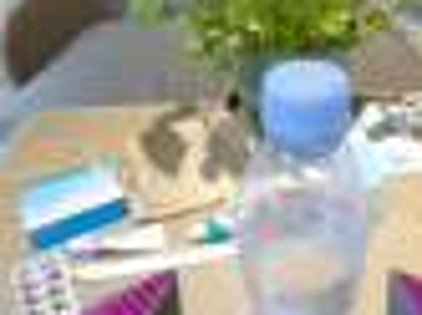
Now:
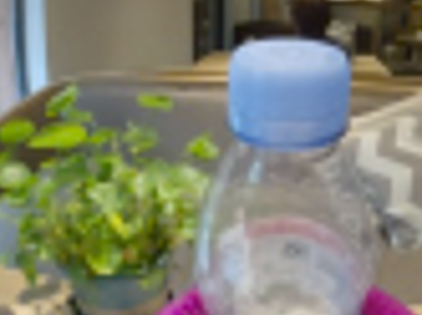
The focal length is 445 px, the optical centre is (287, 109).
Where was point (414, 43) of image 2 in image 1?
out of view
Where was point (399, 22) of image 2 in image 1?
out of view
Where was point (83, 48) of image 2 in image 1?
out of view
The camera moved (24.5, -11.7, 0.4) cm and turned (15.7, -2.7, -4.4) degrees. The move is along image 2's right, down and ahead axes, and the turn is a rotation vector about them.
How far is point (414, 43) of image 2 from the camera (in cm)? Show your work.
In image 1: out of view, so can't triangulate
Depth by eye: about 492.2 cm
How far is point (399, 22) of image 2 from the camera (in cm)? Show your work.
In image 1: out of view, so can't triangulate
Depth by eye: about 547.7 cm
